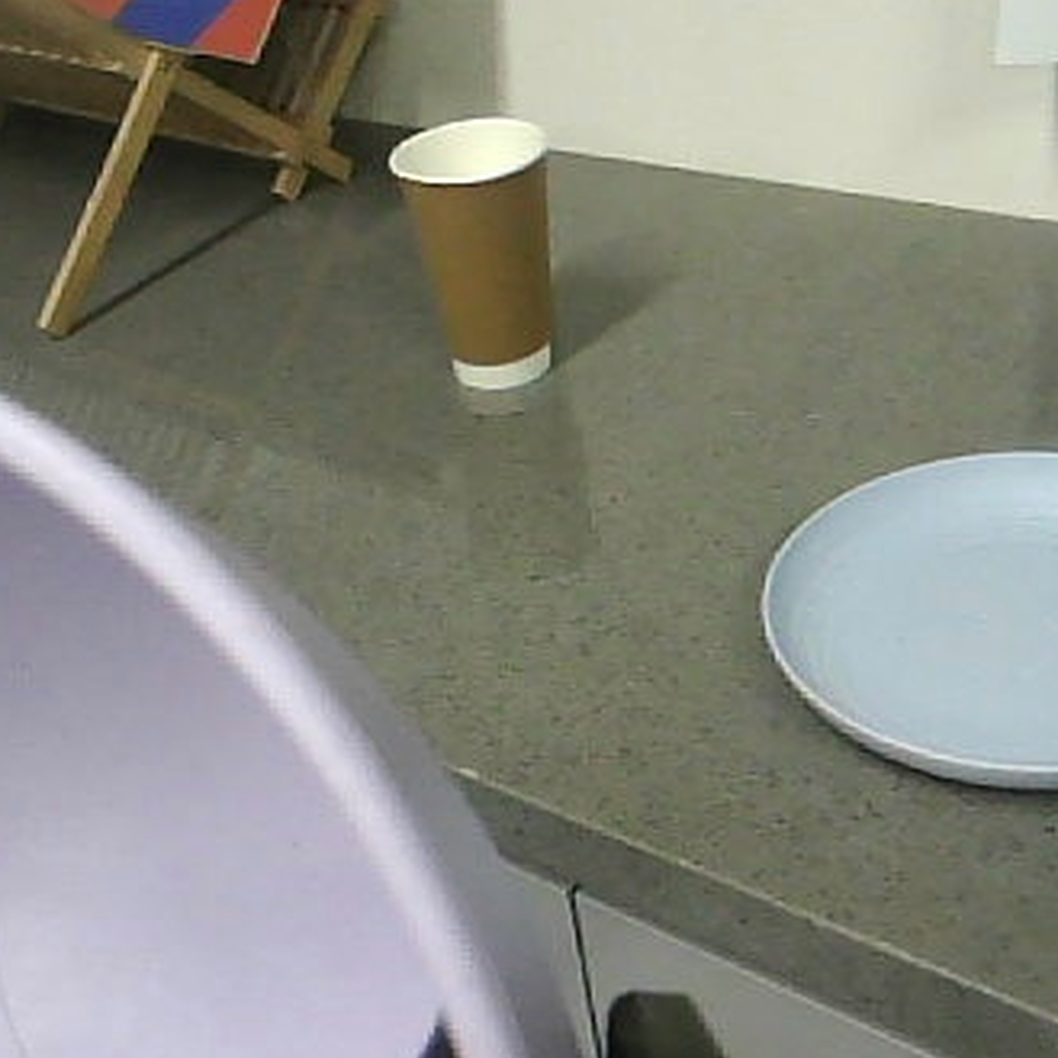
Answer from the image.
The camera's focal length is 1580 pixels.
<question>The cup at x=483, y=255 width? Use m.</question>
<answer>0.073</answer>
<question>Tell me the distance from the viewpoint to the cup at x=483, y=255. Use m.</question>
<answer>0.879</answer>
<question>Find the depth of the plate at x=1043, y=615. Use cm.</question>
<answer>69.9</answer>
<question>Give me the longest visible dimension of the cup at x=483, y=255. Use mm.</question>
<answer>152</answer>
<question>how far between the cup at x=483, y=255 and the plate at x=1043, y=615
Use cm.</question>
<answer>37.7</answer>
